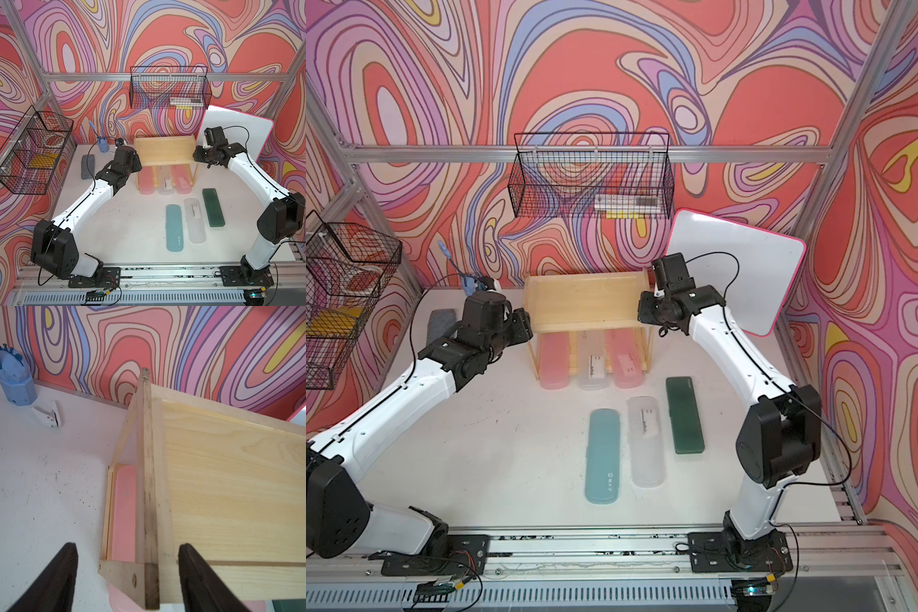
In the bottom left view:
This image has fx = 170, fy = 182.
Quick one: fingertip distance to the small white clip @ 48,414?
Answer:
I estimate 14.7 inches.
